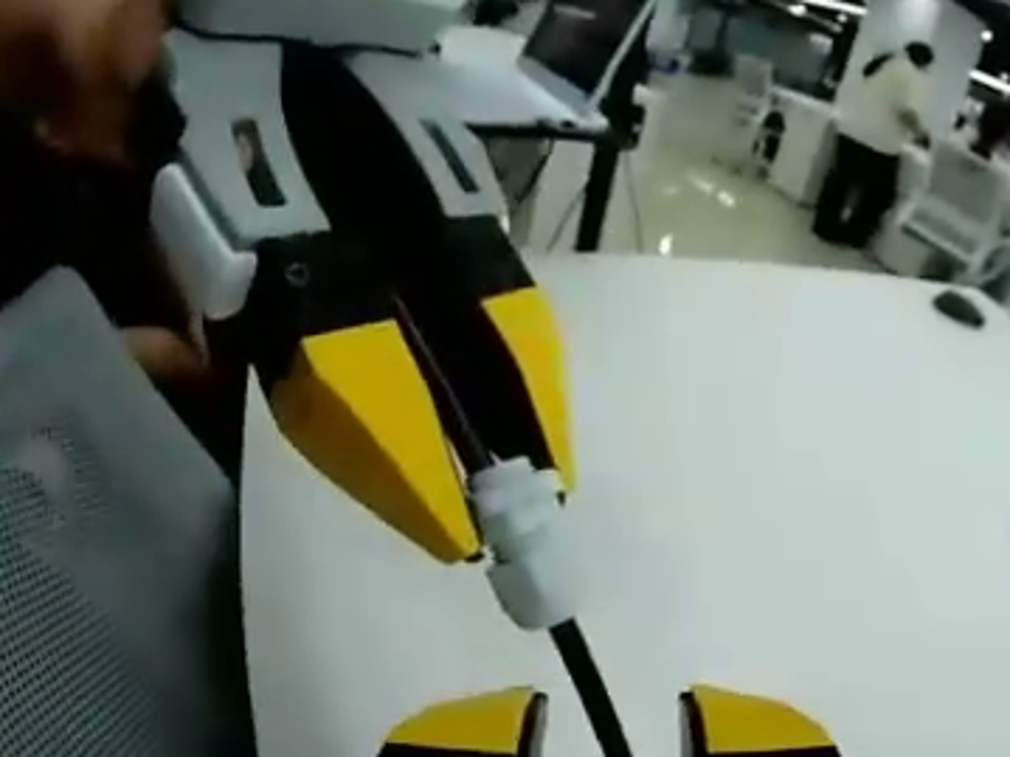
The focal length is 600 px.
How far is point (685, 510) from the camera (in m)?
0.370
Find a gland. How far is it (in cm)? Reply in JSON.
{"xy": [527, 552], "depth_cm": 11.2}
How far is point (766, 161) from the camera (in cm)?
425.5
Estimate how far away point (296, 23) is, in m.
0.112
